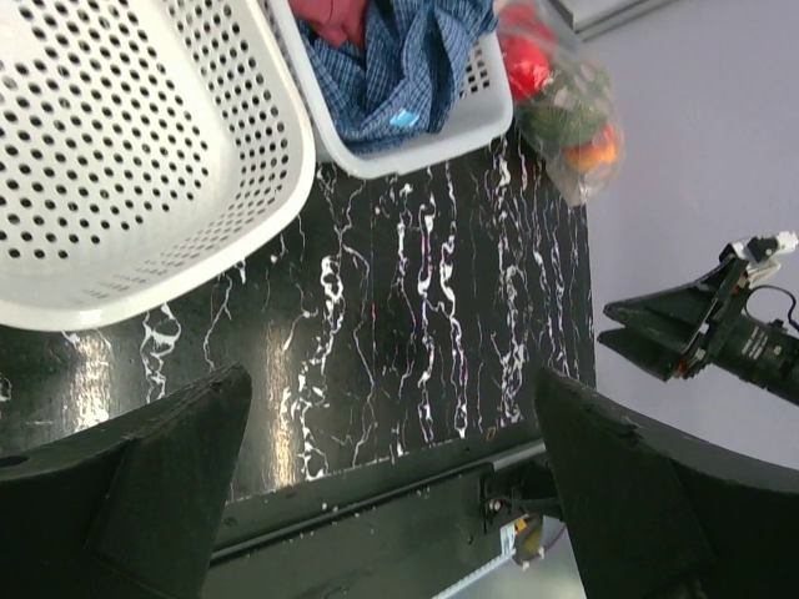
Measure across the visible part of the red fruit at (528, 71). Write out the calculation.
Actual size ≈ 7.5 cm
Edge pixels: (520, 36), (534, 95)
Apparent size = √((534 − 520)² + (95 − 36)²) = 61 px
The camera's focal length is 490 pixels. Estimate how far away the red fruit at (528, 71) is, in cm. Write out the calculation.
Depth = focal length × actual size / apparent size = 490 × 7.5 / 61 = 60.2 cm
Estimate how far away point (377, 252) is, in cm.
50.8
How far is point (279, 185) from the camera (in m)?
0.353
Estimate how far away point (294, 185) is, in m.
0.341
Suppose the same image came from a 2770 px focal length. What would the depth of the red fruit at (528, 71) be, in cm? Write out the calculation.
Depth = focal length × actual size / apparent size = 2770 × 7.5 / 61 = 340.6 cm
